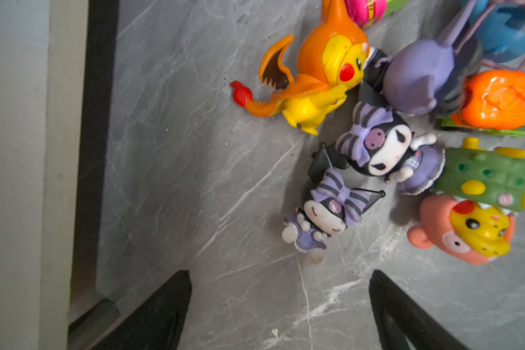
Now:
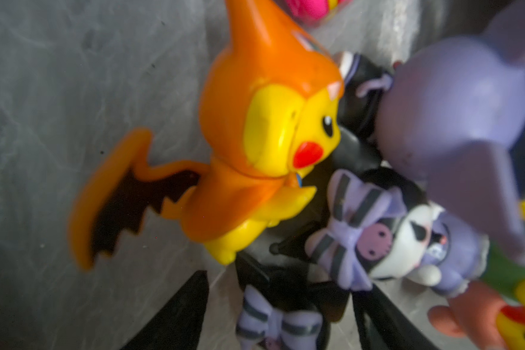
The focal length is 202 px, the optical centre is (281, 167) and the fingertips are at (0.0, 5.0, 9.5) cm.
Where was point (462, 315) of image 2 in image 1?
[428, 220]
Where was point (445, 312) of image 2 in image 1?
[420, 226]
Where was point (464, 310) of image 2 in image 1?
[431, 215]
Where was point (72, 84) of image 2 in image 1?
[224, 39]
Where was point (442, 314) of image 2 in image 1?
[417, 229]
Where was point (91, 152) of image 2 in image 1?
[218, 78]
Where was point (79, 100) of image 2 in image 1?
[224, 47]
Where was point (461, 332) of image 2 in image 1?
[430, 241]
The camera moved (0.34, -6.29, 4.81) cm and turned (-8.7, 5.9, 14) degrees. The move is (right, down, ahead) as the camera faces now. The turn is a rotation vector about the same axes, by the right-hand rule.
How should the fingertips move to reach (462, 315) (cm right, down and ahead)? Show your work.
Same point in image 1: (428, 220)
Lens distortion: small
Without the rotation = (428, 220) rotated by (8.7, -5.9, -14) degrees = (401, 155)
Parallax in y = 155 − 315 = -160 px
Pixels from centre = 155 − 167 = -12 px
Depth = (focal length × move down − pixels from centre × move ahead) ÷ parallax = (202 × (-6.29) − (-12) × 4.81) ÷ (-160) = (-1270.58 − (-57.72)) ÷ (-160) = -1212.86 ÷ (-160) = 7.6 cm
Right of the camera ≈ 6.8 cm
Down from the camera ≈ 5.2 cm
From the fingertips = (right, down, depth) − fingertips = (6.8, 5.2, 7.6) − (0.0, 5.0, 9.5) = (6.8, 0.2, -1.9) cm
Would closing now pinch that exact spot? no
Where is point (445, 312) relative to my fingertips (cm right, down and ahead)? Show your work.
Same point in image 1: (420, 226)
Lens distortion: small
Without the rotation = (420, 226) rotated by (8.7, -5.9, -14) degrees = (395, 162)
Parallax in y = 162 − 312 = -150 px
Pixels from centre = 162 − 167 = -5 px
Depth = (focal length × move down − pixels from centre × move ahead) ÷ parallax = (202 × (-6.29) − (-5) × 4.81) ÷ (-150) = (-1270.58 − (-24.05)) ÷ (-150) = -1246.53 ÷ (-150) = 8.3 cm
Right of the camera ≈ 6.8 cm
Down from the camera ≈ 5.6 cm
From the fingertips = (right, down, depth) − fingertips = (6.8, 5.6, 8.3) − (0.0, 5.0, 9.5) = (6.8, 0.6, -1.2) cm
Would closing now pinch that exact spot? no
